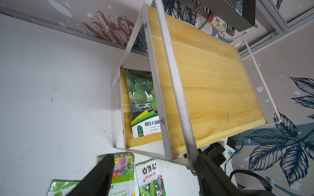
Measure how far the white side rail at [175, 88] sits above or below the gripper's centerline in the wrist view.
up 4.6 cm
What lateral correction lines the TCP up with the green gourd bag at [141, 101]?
left 3.8 cm
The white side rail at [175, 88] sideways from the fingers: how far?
right 2.0 cm
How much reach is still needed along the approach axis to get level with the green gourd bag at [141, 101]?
20.1 cm
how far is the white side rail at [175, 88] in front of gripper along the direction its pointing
3.6 cm
